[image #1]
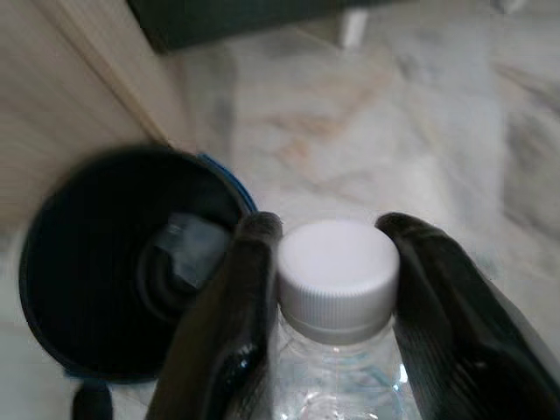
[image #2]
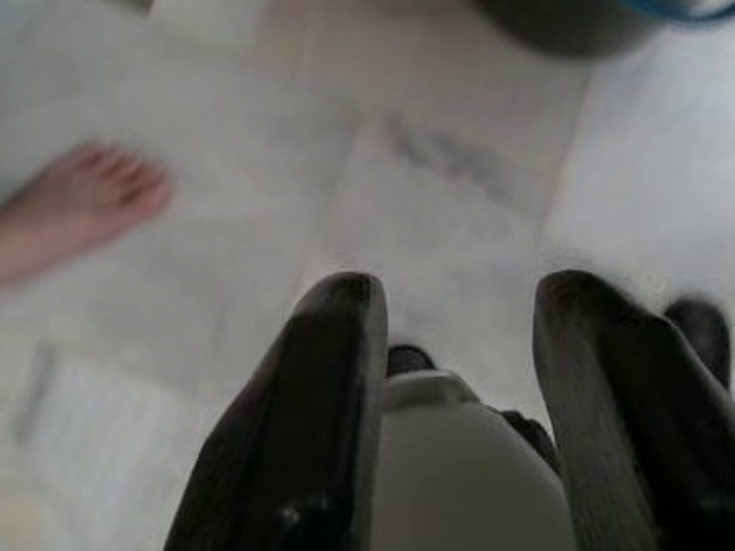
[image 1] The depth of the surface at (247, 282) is 6.2 cm.
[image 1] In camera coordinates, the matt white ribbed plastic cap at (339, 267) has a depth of 7.6 cm.
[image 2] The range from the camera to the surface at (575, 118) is 62.6 cm.
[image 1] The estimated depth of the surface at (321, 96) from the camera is 82.8 cm.
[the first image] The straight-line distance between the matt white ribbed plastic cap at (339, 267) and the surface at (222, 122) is 78.5 cm.
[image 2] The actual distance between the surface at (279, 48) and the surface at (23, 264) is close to 31.0 cm.
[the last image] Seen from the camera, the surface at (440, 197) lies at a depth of 63.4 cm.
